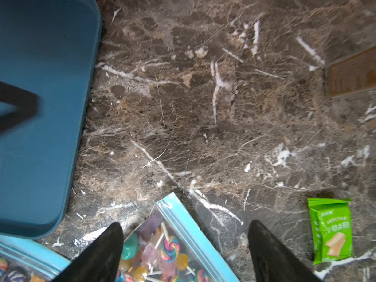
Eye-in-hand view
| viewer distance to the spot at (130, 142) | 0.19 m |
| viewer distance to the green snack packet located at (331, 230) | 0.20 m |
| viewer distance to the spot at (142, 99) | 0.19 m |
| viewer distance to the spot at (138, 105) | 0.19 m |
